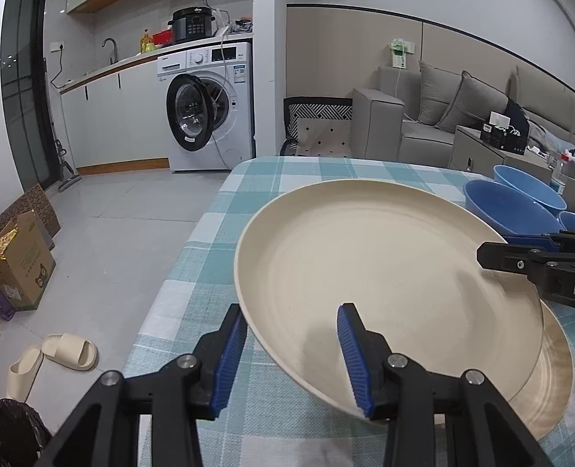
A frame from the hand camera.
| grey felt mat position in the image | Grey felt mat not visible. |
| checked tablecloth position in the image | (251,464) |
